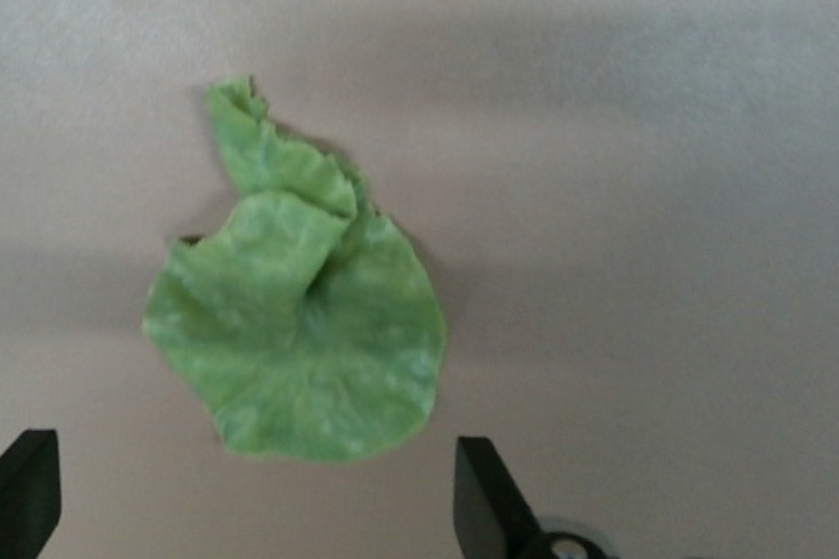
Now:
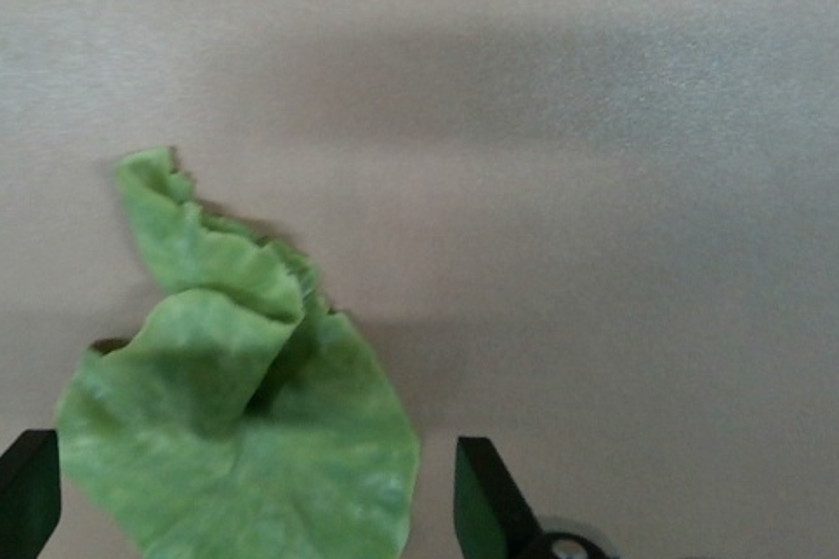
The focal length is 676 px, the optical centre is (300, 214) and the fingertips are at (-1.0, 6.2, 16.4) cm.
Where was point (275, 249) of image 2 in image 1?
[335, 159]
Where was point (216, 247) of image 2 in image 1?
[288, 155]
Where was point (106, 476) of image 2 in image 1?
[188, 347]
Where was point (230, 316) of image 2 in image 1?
[297, 213]
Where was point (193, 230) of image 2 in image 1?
[270, 141]
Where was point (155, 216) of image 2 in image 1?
[237, 131]
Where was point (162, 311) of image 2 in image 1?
[242, 209]
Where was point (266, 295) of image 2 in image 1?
[327, 198]
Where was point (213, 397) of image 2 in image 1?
[280, 281]
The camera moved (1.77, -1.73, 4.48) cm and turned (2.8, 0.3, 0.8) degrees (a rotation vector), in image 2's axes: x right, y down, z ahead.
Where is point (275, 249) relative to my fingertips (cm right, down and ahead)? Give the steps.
Match in image 1: (335, 159)
Lens distortion: small
With the camera's turn undone = (335, 159) rotated by (-2.8, -0.3, -0.8) degrees = (331, 192)
Parallax in y = 192 − 249 = -57 px
Pixels from centre = 192 − 214 = -22 px
Depth = (focal length × move down − pixels from centre × move ahead) / parallax = (676 × (-1.73) − (-22) × 4.48) / (-57) = (-1169.48 − (-98.56)) / (-57) = -1070.92 / (-57) = 18.8 cm
Right of the camera = (x − centre x) × depth / focal length = (275 − 300) × 18.8 / 676 = -0.7 cm
Down from the camera = (y − centre y) × depth / focal length = (249 − 214) × 18.8 / 676 = 1.0 cm
From the fingertips = (right, down, depth) − fingertips = (-0.7, 1.0, 18.8) − (-1.0, 6.2, 16.4) = (0.3, -5.2, 2.4) cm
Is that point where the fingertips would close? no
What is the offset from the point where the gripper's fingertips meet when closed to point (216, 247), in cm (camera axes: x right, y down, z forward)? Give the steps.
Match in image 1: (288, 155)
Lens distortion: small
With the camera's turn undone = (288, 155) rotated by (-2.8, -0.3, -0.8) degrees = (284, 188)
Parallax in x = 284 − 216 = 68 px
Pixels from centre = 284 − 300 = -16 px
Depth = (focal length × move right − pixels from centre × move ahead) / parallax = (676 × 1.77 − (-16) × 4.48) / 68 = (1196.52 − (-71.68)) / 68 = 1268.2 / 68 = 18.7 cm
Right of the camera = (x − centre x) × depth / focal length = (216 − 300) × 18.7 / 676 = -2.3 cm
Down from the camera = (y − centre y) × depth / focal length = (247 − 214) × 18.7 / 676 = 0.9 cm
From the fingertips = (right, down, depth) − fingertips = (-2.3, 0.9, 18.7) − (-1.0, 6.2, 16.4) = (-1.3, -5.3, 2.3) cm
Is that point where the fingertips would close? no
